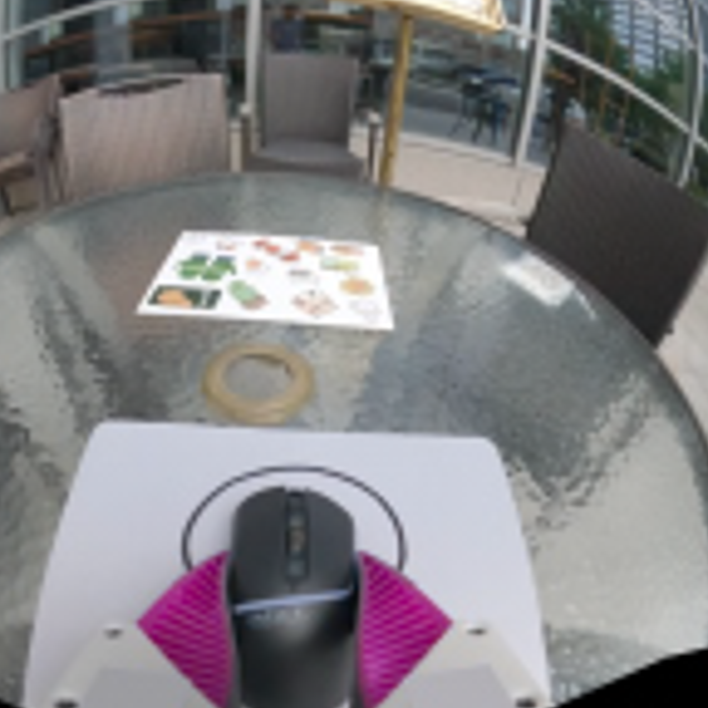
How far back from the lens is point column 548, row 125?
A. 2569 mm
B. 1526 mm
A
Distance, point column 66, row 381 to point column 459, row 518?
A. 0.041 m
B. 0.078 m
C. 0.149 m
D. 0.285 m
D
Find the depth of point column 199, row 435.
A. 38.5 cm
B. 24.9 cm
B
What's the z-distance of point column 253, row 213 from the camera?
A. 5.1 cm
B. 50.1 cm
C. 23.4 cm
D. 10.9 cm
B
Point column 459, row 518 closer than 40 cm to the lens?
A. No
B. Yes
B
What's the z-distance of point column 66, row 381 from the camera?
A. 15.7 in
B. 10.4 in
B
